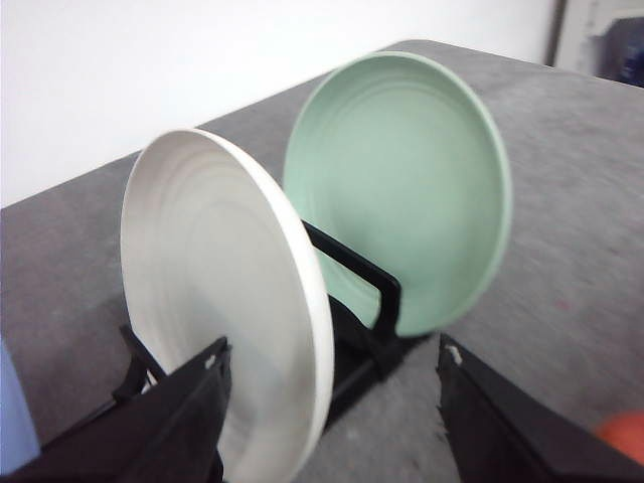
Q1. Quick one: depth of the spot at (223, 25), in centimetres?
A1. 64 cm

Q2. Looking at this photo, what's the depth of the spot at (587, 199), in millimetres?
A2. 486 mm

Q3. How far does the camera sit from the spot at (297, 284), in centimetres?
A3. 20 cm

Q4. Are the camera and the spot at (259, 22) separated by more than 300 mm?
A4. Yes

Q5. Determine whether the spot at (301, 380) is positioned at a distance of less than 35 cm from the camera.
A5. Yes

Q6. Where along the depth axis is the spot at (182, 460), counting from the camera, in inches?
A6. 4 in

